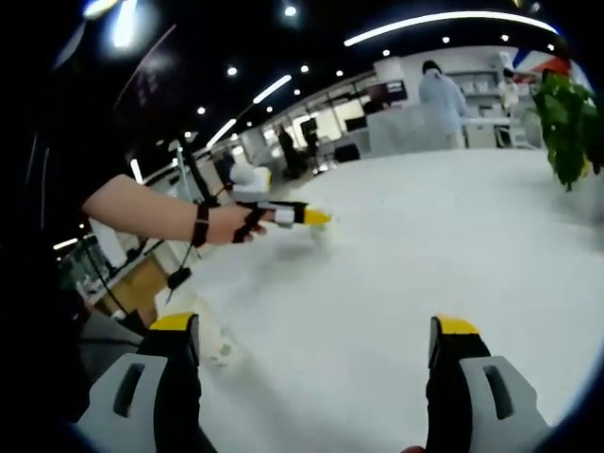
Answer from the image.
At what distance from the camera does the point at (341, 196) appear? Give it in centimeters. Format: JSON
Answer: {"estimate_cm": 64.6}
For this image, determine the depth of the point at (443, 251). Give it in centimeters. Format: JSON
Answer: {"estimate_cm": 26.2}
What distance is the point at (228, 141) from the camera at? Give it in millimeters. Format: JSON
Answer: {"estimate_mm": 4848}
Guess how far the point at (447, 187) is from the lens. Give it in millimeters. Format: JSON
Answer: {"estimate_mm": 437}
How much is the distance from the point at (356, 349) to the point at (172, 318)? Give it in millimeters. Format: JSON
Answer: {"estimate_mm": 184}
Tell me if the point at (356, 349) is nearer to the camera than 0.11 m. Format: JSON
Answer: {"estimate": false}
